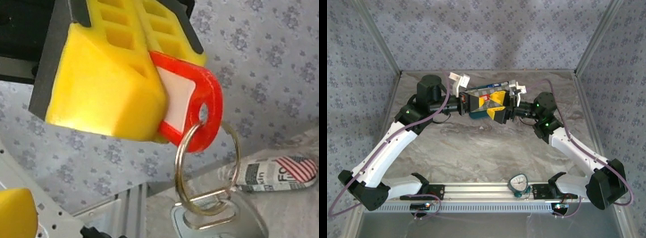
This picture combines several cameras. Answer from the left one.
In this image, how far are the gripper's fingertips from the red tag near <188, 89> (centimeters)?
3.0
